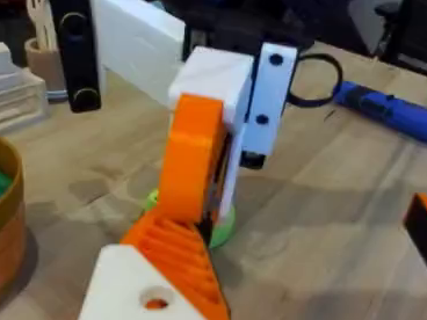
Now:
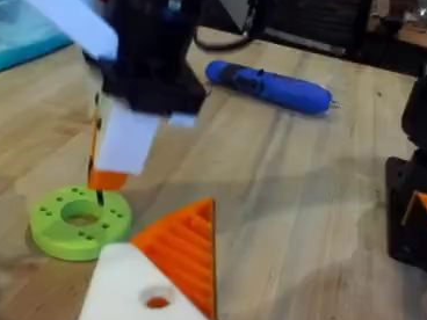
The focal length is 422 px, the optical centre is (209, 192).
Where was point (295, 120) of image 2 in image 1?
[421, 150]
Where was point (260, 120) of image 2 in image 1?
[383, 145]
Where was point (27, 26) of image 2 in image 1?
hidden
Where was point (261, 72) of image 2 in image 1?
[391, 98]
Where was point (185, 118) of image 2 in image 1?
moved
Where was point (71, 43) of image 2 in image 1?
hidden
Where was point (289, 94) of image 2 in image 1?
[418, 123]
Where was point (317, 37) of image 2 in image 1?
out of view
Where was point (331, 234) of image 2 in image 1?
out of view
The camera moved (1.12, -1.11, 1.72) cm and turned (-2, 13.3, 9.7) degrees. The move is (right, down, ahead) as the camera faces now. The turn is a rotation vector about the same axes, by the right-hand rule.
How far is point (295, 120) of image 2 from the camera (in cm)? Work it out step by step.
Match in image 1: (421, 150)
Lens distortion: small
Corrected for the turn = (421, 150) rotated by (2, -13.3, -9.7) degrees = (300, 114)
Parallax in y = 114 - 120 = -6 px, too small to triangulate
Estimated depth ≈ 64.0 cm
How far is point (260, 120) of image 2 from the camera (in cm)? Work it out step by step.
Match in image 1: (383, 145)
Lens distortion: small
Corrected for the turn = (383, 145) rotated by (2, -13.3, -9.7) degrees = (267, 114)
Parallax in x = 267 - 260 = 7 px, too small to triangulate
Estimated depth ≈ 62.4 cm
